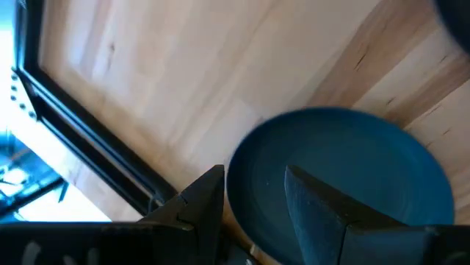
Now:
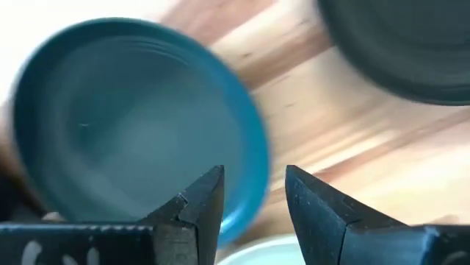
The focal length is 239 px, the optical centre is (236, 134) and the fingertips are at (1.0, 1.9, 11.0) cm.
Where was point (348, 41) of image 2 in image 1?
out of view
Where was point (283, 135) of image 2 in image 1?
[450, 157]
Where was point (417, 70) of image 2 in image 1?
out of view
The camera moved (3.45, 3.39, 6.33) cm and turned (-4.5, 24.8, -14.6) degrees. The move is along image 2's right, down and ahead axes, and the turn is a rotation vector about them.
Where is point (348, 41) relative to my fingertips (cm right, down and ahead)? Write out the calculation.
Same point in image 1: out of view, so can't triangulate
Depth ≈ 14.2 cm
Right of the camera = (x - centre x) * depth / focal length = (348 - 236) * 14.2 / 239 = 6.7 cm
Down from the camera = (y - centre y) * depth / focal length = (41 - 134) * 14.2 / 239 = -5.5 cm
Offset = (right, down, depth) - fingertips = (6.7, -5.5, 14.2) - (1.0, 1.9, 11.0) = (5.7, -7.4, 3.2) cm
Is that point where the fingertips would close? no
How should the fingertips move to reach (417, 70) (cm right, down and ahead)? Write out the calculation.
Same point in image 1: out of view, so can't triangulate
Depth ≈ 15.1 cm
Right of the camera ≈ 11.6 cm
Down from the camera ≈ -4.1 cm
Offset = (right, down, depth) - fingertips = (11.6, -4.1, 15.1) - (1.0, 1.9, 11.0) = (10.6, -6.0, 4.1) cm
Is that point where the fingertips would close? no
